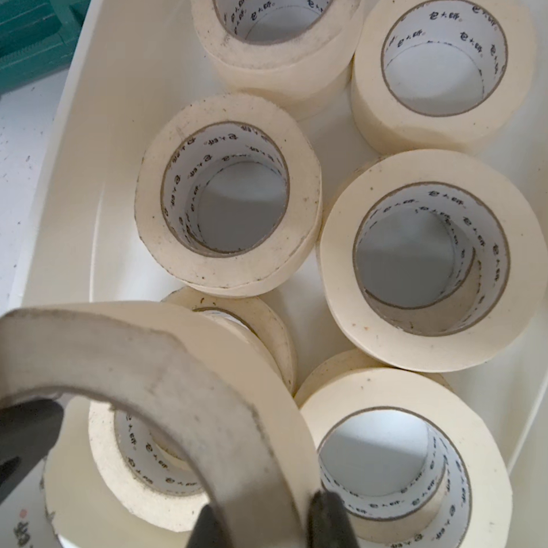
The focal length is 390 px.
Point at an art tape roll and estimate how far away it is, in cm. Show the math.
Pixel: (451, 11)
Opposite edges: (353, 65), (534, 59)
Size in the image = sqrt((534 - 353)^2 + (65 - 59)^2) = 181 px
Actual size ≈ 11.6 cm
Distance = focal length * actual size / size in the image = 390 * 11.6 / 181 = 25.0 cm
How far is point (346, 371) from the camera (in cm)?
21.7
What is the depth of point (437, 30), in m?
0.285
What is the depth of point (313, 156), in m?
0.228
